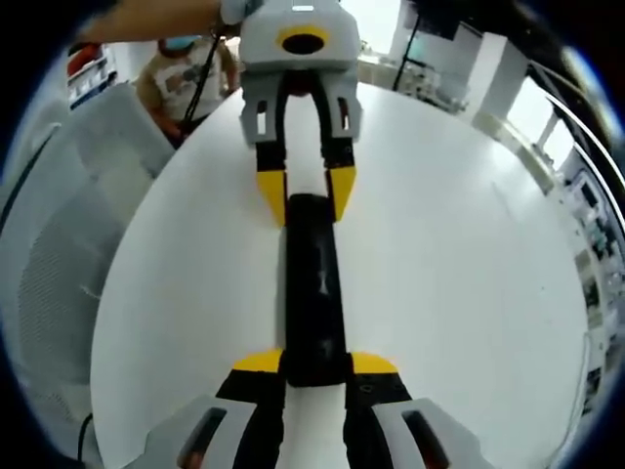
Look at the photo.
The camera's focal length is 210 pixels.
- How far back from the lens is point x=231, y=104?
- 32.1 cm
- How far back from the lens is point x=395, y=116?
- 35.9 cm
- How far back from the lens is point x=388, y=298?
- 15.6 cm
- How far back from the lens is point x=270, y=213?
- 18.5 cm
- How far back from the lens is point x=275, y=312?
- 14.2 cm
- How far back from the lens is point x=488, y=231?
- 21.6 cm
